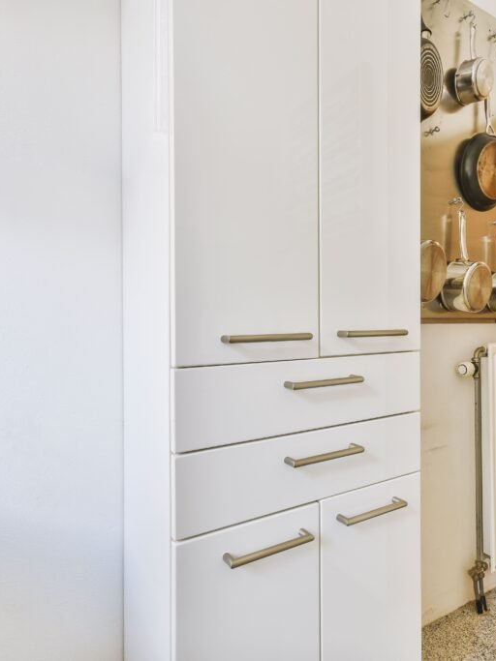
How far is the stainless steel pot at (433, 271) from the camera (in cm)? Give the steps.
Endpoints: (430, 239), (430, 302)
Real span: about 22.3 cm
Span in pixels = 302 - 239 = 63 px
Focal length: about 480 px
Depth = focal length * real span / span in pixels = 480 * 22.3 / 63 = 169.9 cm
